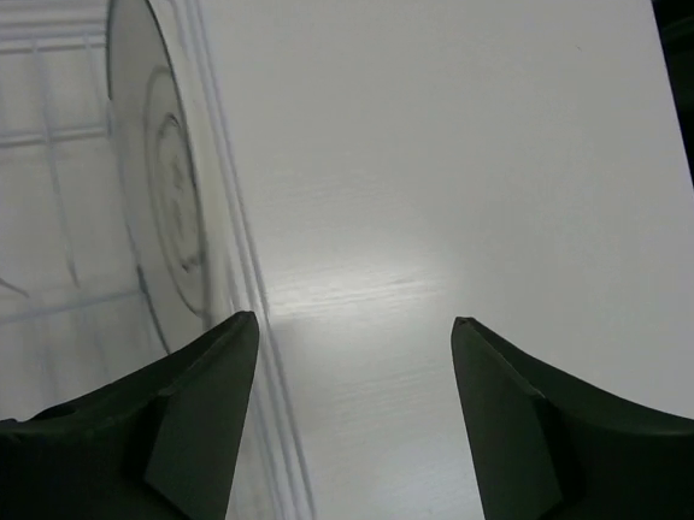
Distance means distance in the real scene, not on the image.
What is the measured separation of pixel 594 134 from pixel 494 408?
40.4 cm

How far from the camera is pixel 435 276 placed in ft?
1.212

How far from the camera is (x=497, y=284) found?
381 mm

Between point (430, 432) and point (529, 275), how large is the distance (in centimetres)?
15.2

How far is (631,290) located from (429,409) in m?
0.218

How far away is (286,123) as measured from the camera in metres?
0.356

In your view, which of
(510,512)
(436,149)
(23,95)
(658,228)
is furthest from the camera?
(658,228)

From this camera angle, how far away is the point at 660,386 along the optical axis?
0.408 m

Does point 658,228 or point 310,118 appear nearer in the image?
point 310,118

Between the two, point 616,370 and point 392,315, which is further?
point 616,370

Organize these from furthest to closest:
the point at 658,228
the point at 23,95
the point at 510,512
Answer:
the point at 658,228 → the point at 23,95 → the point at 510,512

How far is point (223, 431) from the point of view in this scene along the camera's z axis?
4.54 inches

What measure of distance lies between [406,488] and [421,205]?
0.698 feet

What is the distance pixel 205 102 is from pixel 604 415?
337 mm

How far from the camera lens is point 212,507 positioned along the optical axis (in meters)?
0.107

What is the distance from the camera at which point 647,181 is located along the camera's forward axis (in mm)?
433

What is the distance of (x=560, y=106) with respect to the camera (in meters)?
0.419

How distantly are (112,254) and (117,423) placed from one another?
278 millimetres

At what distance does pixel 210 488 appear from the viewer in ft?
0.345

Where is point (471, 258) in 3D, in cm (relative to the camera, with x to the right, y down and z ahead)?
(10.0, -0.1, 37.9)

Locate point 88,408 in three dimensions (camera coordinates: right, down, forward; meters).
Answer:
(-0.042, 0.024, 0.077)

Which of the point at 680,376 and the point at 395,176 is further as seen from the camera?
the point at 680,376

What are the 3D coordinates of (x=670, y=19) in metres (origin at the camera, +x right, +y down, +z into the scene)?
(0.454, -0.338, 0.646)
